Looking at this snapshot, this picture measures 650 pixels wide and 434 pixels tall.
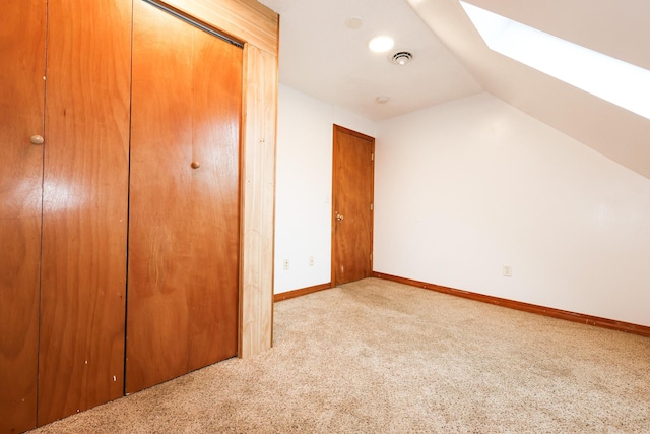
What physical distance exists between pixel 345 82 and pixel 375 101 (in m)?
0.59

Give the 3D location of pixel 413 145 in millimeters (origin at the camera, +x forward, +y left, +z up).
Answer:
(3514, -1205, 964)

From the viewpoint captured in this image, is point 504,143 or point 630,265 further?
point 504,143

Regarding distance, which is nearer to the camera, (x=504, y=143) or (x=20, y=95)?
(x=20, y=95)

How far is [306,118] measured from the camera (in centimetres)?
309

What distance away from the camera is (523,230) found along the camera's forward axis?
2.65m

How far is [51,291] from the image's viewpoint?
42.5 inches

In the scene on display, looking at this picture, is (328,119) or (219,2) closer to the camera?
(219,2)

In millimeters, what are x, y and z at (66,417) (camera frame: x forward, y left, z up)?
(1126, 1123, -869)

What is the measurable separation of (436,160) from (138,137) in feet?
10.2

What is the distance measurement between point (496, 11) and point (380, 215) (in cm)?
270

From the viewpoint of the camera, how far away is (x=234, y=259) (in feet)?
5.32

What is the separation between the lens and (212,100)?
1.52m

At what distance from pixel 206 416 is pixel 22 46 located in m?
1.70

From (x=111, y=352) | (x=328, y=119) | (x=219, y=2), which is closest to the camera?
(x=111, y=352)

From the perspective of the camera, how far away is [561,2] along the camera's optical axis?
1.07 metres

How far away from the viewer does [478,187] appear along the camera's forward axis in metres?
2.95

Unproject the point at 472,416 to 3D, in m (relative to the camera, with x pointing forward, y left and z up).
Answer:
(1.18, -0.67, -0.91)

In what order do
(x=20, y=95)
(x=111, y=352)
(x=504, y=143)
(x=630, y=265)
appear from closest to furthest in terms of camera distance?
(x=20, y=95) < (x=111, y=352) < (x=630, y=265) < (x=504, y=143)

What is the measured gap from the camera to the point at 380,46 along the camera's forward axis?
2127 mm

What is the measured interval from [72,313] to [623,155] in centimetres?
364

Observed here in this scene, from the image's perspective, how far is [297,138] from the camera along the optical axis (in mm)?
3002

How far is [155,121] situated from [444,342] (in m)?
2.32
